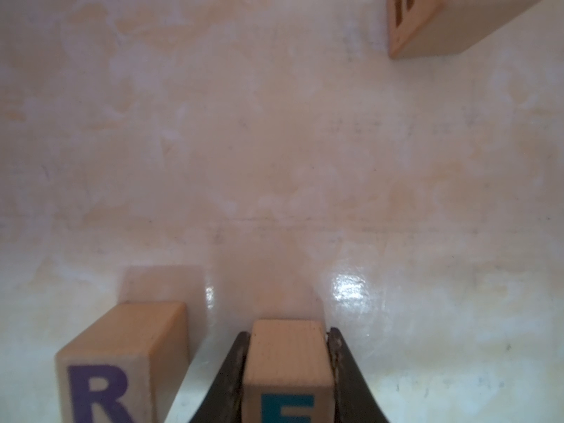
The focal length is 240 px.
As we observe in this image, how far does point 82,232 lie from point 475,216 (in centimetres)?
16.3

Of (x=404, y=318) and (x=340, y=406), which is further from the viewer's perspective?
(x=404, y=318)

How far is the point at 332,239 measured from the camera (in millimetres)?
99

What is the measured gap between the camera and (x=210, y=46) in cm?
8.8

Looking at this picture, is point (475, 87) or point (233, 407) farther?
point (475, 87)

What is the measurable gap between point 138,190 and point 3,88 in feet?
0.196

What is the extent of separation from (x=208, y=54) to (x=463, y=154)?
108mm

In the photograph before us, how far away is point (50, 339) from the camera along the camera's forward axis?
4.01 inches

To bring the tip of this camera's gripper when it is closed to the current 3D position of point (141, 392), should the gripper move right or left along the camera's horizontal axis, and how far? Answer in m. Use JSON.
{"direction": "left", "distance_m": 0.044}

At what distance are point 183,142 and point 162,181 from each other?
0.017 m

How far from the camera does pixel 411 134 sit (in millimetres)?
94

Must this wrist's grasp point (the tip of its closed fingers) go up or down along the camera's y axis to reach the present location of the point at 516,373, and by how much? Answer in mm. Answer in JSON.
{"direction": "down", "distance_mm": 21}

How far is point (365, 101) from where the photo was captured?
3.63 inches

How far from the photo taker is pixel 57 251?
9.7cm

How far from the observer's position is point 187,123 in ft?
0.301

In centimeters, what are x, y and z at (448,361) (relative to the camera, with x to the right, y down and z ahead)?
(7.6, 6.4, 10.8)

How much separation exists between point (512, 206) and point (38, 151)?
0.633 feet

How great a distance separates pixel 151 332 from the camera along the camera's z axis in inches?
3.24

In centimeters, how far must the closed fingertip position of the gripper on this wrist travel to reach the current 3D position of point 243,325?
1.9

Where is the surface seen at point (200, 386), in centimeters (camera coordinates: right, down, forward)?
(-3.6, 7.3, 10.7)

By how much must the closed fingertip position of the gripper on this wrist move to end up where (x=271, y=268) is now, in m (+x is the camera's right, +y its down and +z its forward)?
(-0.005, -0.026, 0.004)

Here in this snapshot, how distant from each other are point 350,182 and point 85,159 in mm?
105

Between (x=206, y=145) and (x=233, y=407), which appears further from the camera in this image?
(x=206, y=145)

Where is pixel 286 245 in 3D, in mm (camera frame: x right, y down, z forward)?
(2, 13, 99)

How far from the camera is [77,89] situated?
89mm
